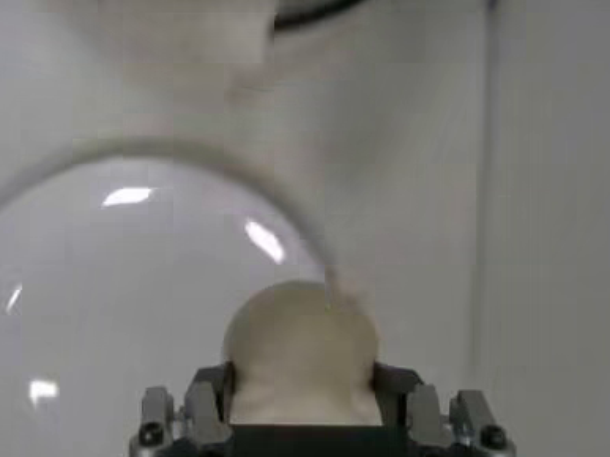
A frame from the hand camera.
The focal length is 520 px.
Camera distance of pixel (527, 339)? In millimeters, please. 515
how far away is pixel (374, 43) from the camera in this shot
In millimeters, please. 490
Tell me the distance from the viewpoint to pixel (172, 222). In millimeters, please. 423
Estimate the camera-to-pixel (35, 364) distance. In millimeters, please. 388
